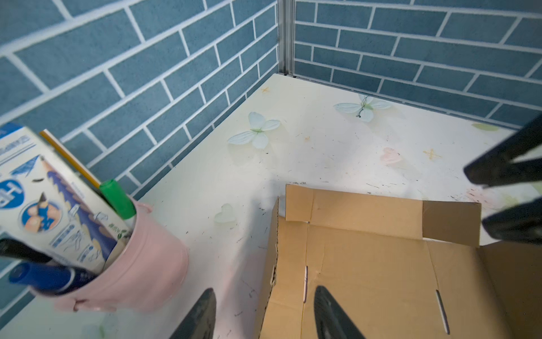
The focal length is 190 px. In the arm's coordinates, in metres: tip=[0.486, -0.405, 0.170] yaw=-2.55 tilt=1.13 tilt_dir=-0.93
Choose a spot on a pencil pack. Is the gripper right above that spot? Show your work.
Pencil pack: pixel (55, 214)
Where the gripper would land: (275, 322)
Error right in the image: about -0.160 m
Error up in the image: about 0.057 m
Image right, in the arm's axes = (cos(yaw), sin(yaw)) = (cos(-2.55), sin(-2.55)) = (-0.830, -0.558)
Image up, in the arm's axes = (-sin(yaw), cos(yaw)) = (0.558, -0.830)
Move = error right * image right + error up * image up = -0.160 * (-0.830, -0.558) + 0.057 * (0.558, -0.830) = (0.165, 0.042) m
New position = tip + move = (0.486, -0.405) + (0.165, 0.042) = (0.651, -0.363) m
Distance to move = sqrt(0.165^2 + 0.042^2) = 0.170 m
Lined up (within 0.02 m)? 0.170 >= 0.02, so no
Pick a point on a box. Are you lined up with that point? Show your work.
Box: pixel (354, 237)
Where the gripper would land: (275, 322)
Error right in the image: about 0.115 m
Error up in the image: about 0.090 m
Image right, in the arm's axes = (cos(yaw), sin(yaw)) = (cos(-2.55), sin(-2.55)) = (-0.830, -0.558)
Image up, in the arm's axes = (-sin(yaw), cos(yaw)) = (0.558, -0.830)
Move = error right * image right + error up * image up = 0.115 * (-0.830, -0.558) + 0.090 * (0.558, -0.830) = (-0.045, -0.139) m
New position = tip + move = (0.486, -0.405) + (-0.045, -0.139) = (0.441, -0.544) m
Distance to move = sqrt((-0.045)^2 + (-0.139)^2) = 0.146 m
Lined up (within 0.02 m)? 0.146 >= 0.02, so no
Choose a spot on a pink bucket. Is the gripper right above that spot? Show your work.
Pink bucket: pixel (144, 277)
Where the gripper would land: (275, 322)
Error right in the image: about -0.128 m
Error up in the image: about 0.033 m
Image right, in the arm's axes = (cos(yaw), sin(yaw)) = (cos(-2.55), sin(-2.55)) = (-0.830, -0.558)
Image up, in the arm's axes = (-sin(yaw), cos(yaw)) = (0.558, -0.830)
Move = error right * image right + error up * image up = -0.128 * (-0.830, -0.558) + 0.033 * (0.558, -0.830) = (0.125, 0.044) m
New position = tip + move = (0.486, -0.405) + (0.125, 0.044) = (0.611, -0.361) m
Distance to move = sqrt(0.125^2 + 0.044^2) = 0.133 m
Lined up (within 0.02 m)? 0.133 >= 0.02, so no
